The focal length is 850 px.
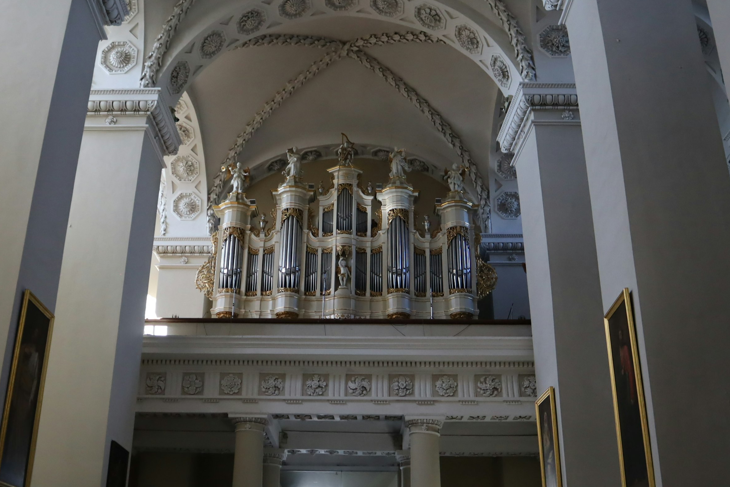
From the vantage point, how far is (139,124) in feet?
33.9

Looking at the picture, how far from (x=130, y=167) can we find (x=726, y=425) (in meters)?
7.14

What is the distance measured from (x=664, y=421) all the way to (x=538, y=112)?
18.0 feet

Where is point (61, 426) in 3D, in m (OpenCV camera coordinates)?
(-3.20, 1.93, 8.75)

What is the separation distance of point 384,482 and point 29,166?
422 inches

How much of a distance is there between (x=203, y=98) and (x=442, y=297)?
17.9 feet

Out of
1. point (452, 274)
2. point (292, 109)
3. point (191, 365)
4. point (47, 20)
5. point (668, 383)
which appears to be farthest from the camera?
point (292, 109)

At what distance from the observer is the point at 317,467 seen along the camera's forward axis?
47.8 feet

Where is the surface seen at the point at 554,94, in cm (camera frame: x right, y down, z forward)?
(224, -177, 1030)

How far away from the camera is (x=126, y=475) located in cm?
947

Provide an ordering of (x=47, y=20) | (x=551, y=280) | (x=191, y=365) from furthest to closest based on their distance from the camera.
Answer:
(x=191, y=365) → (x=551, y=280) → (x=47, y=20)

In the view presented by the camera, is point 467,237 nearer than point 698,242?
No

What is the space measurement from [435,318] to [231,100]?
219 inches

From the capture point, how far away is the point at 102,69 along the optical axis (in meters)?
10.5

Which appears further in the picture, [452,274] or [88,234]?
[452,274]

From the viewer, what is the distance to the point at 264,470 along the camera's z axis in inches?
488

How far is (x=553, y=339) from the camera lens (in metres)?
9.24

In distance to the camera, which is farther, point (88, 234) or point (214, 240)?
point (214, 240)

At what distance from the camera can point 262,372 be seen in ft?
36.7

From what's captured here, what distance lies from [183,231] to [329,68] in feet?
12.7

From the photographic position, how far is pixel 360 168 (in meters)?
16.4

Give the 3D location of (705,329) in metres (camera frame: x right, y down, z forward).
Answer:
(2.23, 0.57, 5.74)

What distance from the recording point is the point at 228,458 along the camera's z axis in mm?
14408
